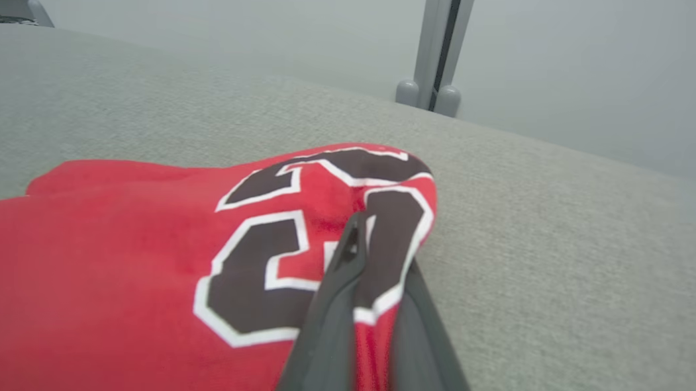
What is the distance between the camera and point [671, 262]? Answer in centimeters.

I'd say 16.3 cm.

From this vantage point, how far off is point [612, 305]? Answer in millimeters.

144 mm, roughly.

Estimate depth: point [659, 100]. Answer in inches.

Estimated at 16.1 in.

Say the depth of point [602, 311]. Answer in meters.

Estimated at 0.143 m.

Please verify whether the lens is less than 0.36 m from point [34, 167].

yes

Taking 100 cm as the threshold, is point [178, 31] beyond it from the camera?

no

